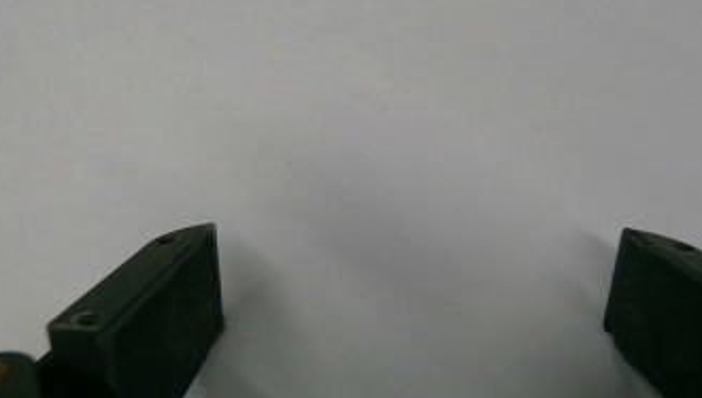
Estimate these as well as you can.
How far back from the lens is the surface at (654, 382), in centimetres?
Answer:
Approx. 7.2cm
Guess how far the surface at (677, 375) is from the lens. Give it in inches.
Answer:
Approx. 2.6in
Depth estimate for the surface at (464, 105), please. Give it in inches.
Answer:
Approx. 5.0in
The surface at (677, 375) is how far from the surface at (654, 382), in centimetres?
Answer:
Approx. 0.5cm
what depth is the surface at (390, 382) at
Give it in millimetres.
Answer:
Approx. 93mm
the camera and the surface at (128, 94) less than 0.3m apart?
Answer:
Yes
